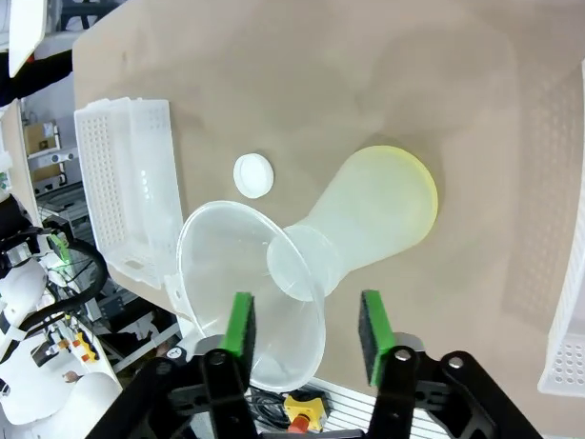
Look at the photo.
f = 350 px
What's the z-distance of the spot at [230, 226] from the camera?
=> ~7.0 inches.
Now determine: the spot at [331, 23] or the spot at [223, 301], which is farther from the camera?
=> The spot at [331, 23].
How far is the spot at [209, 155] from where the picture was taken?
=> ~17.7 inches.
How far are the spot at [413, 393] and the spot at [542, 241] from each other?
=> ~10.4 inches.
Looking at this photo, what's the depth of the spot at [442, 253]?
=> ~12.5 inches.
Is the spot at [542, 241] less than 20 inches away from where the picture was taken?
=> Yes.
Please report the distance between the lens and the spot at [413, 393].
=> ~3.3 inches.
